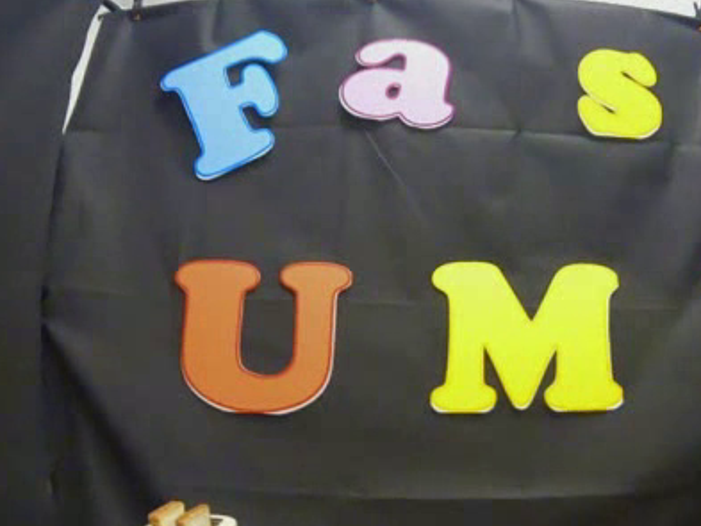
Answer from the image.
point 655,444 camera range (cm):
85
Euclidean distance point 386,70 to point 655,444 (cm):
96
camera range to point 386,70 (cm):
110
